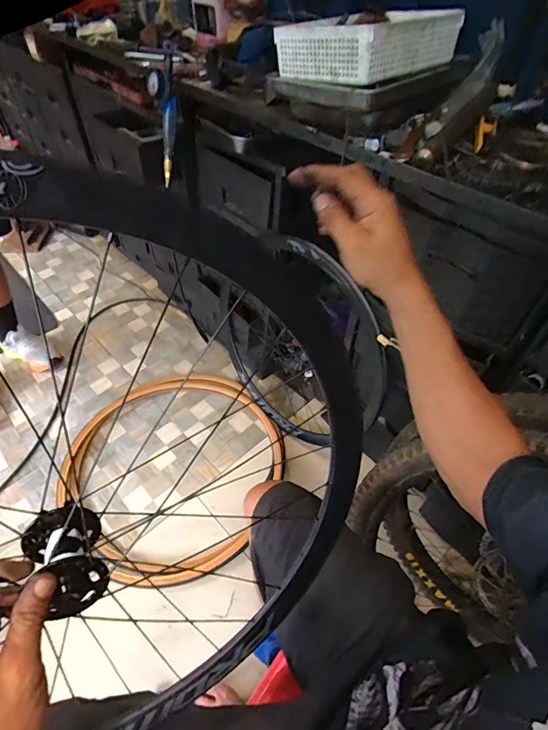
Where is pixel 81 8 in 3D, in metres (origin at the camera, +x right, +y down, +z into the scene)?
(-0.667, -1.234, 1.381)

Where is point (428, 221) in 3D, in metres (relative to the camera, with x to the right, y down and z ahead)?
(0.292, -0.273, 0.765)

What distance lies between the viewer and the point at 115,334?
5.350 feet

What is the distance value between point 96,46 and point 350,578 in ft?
5.145

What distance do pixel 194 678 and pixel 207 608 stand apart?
0.564 metres

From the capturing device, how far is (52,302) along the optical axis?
1.749 meters

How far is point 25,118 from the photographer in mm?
2017

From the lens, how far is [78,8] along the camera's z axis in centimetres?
138.3

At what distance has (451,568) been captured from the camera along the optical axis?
3.442 ft

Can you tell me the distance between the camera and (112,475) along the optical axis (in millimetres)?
1246

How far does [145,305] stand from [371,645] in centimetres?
155.4

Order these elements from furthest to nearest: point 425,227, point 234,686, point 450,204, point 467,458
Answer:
point 234,686, point 425,227, point 450,204, point 467,458

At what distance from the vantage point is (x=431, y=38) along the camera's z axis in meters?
0.820

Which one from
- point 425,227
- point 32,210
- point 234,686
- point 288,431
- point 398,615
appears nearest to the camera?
point 32,210

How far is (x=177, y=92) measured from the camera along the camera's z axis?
1053 millimetres

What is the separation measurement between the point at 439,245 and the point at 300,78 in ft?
1.438

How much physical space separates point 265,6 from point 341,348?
3.589ft

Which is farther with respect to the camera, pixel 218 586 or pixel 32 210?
pixel 218 586

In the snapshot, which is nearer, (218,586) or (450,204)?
(450,204)

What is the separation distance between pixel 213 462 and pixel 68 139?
1.596m

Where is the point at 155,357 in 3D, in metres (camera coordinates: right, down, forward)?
(-0.471, -0.029, 1.589)

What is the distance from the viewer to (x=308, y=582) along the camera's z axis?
1.725 feet
